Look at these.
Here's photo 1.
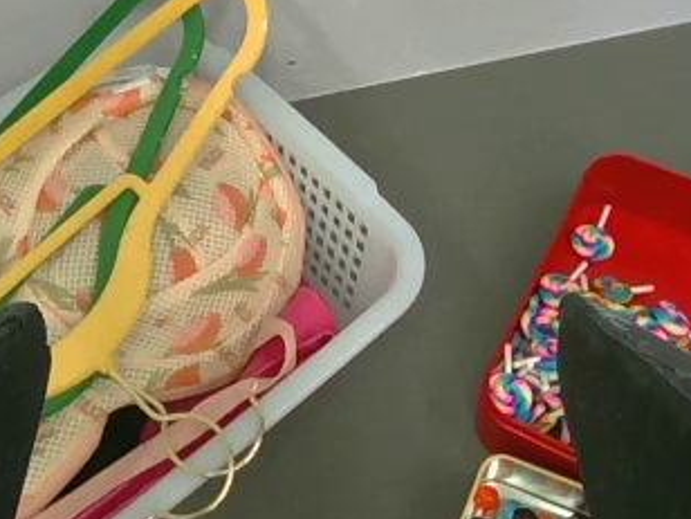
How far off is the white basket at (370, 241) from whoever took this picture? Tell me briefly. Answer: Around 0.471 meters.
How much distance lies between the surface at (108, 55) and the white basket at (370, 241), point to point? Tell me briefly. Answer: Around 0.179 meters.
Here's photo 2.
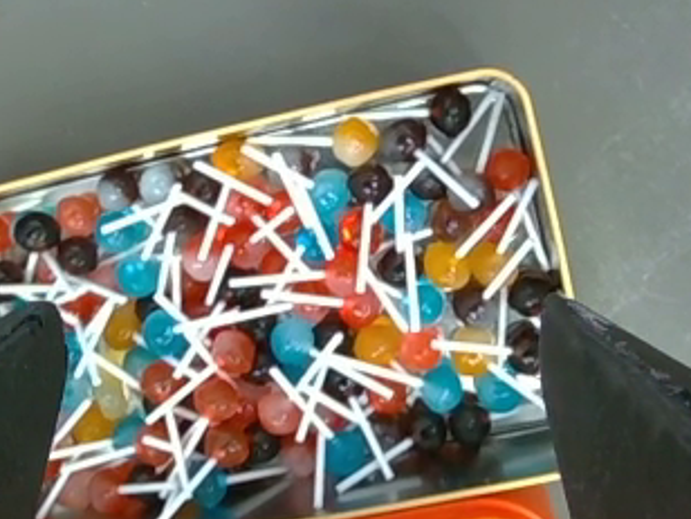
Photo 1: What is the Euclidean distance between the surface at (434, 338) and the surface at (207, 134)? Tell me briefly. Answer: That's roughly 0.189 meters.
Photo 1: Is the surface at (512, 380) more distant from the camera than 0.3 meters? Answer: Yes
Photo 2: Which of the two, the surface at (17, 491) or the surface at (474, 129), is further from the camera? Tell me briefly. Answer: My answer is the surface at (474, 129).
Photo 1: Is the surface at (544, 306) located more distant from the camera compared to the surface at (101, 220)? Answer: Yes
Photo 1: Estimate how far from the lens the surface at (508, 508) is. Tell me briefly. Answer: The surface at (508, 508) sits about 0.477 meters away.
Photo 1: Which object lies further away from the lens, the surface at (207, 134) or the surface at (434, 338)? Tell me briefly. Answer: The surface at (434, 338) lies farther out.
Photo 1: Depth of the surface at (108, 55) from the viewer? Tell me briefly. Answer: That's 0.477 meters.
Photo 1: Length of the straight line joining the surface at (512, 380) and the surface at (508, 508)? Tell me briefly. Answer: That's roughly 0.067 meters.
